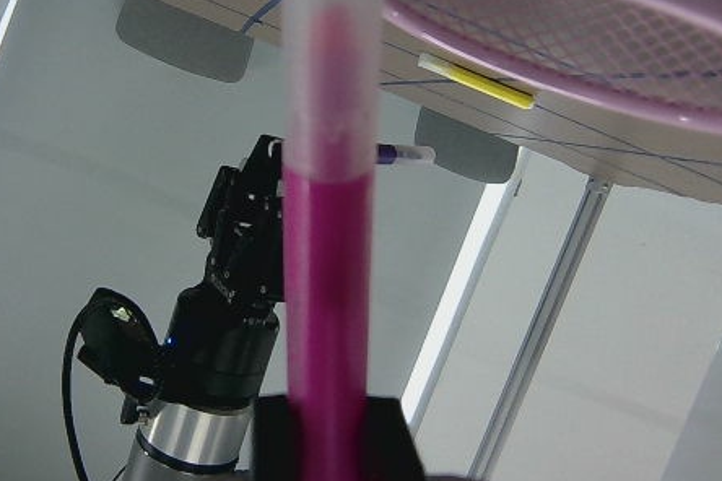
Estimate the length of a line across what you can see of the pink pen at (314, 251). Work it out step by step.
Real size ≈ 1.5 cm
Opposite edges: (285, 251), (369, 251)
Size in pixels = 369 - 285 = 84 px
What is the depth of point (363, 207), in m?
0.130
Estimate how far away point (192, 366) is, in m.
0.518
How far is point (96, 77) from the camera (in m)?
2.477
